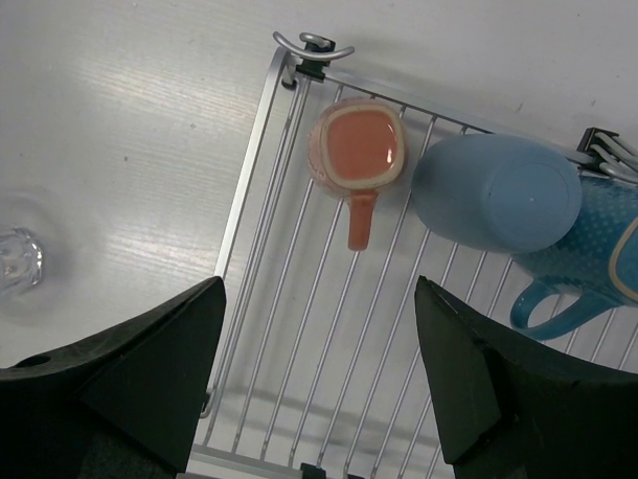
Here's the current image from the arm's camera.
Work out how far the spot at pixel (552, 120) is from the camera's viewpoint. [millimeters]
=> Somewhere near 337 millimeters.
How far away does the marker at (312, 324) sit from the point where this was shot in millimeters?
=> This photo doesn't show any marker.
Find a speckled blue mug. Give the pixel, then the depth in millimeters.
=> (618, 251), 204 millimeters
Could you tell me how far apart the spot at pixel (624, 184) and the blue cup at (496, 192) really are in millimeters?
=> About 100 millimeters.
Where in the image can you see an orange cup?
=> (356, 145)
Estimate the distance between the camera and the spot at pixel (158, 424). [millimeters]
=> 97 millimeters or so.
